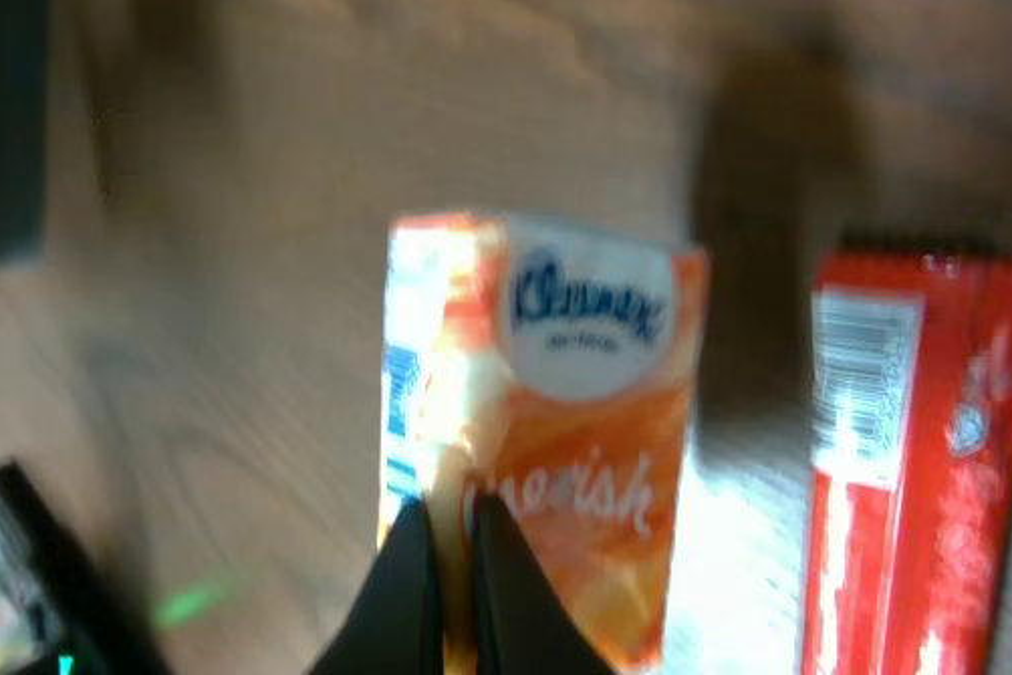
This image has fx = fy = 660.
Q: Should the operator aim the camera further right or left to push the printed barcode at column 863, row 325 out of the frame sooner?
A: left
Q: Which side edge of the image, left or right, would the printed barcode reach if pushed sideways along the longest route out?
A: left
